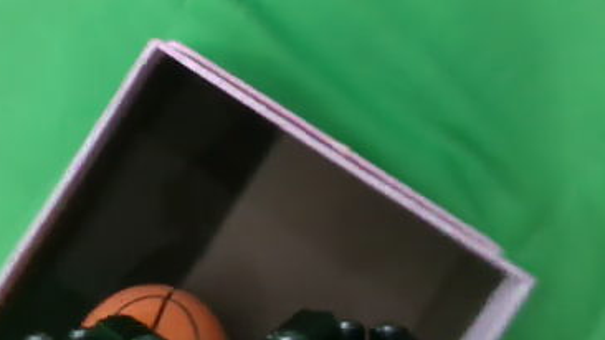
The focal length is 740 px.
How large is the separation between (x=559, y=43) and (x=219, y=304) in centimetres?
18.1

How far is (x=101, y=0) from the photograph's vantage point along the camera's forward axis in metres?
0.308

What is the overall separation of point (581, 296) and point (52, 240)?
0.725 feet

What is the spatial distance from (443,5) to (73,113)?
0.164m

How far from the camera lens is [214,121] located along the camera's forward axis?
1.018 feet

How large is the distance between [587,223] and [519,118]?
52mm

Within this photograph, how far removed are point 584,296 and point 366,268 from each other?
9.2cm

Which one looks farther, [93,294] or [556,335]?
[556,335]

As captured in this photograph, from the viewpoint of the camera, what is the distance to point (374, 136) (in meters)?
0.319

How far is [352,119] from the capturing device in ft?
1.043

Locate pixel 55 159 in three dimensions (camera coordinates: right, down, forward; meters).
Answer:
(-0.104, -0.004, 0.308)

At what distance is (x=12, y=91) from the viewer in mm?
306

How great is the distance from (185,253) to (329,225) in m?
0.061

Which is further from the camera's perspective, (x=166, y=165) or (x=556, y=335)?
(x=556, y=335)

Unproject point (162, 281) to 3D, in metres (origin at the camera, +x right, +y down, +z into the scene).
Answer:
(-0.058, 0.046, 0.311)

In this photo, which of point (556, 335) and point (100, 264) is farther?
point (556, 335)

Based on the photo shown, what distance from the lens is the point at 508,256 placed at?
0.328 meters

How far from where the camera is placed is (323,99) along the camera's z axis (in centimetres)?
31.6

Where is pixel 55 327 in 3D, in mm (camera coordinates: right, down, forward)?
(-102, 65, 307)

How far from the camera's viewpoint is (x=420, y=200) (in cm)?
28.6

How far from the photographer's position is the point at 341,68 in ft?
1.041
